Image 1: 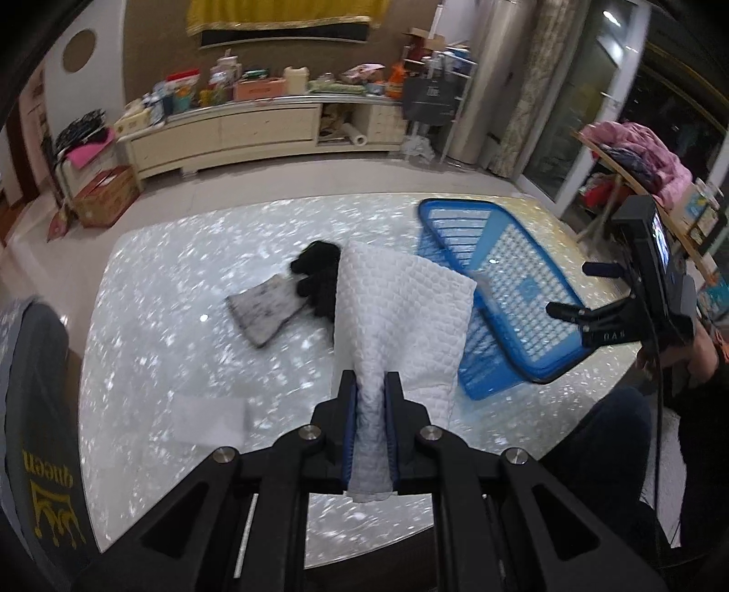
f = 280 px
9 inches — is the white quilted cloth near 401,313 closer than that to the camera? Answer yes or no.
Yes.
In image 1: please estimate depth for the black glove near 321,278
13.8 inches.
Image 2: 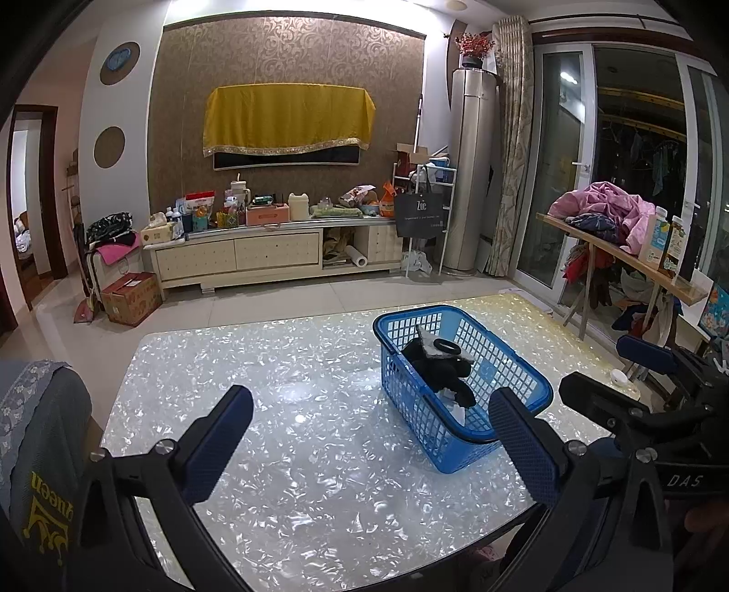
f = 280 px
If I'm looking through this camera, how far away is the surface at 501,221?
79.7 inches.
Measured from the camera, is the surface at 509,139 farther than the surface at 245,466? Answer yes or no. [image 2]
Yes.
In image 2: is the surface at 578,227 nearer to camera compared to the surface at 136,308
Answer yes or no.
Yes.
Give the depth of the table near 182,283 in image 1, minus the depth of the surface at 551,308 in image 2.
-58.3 inches.
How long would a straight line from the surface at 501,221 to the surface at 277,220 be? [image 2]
67.1 inches.
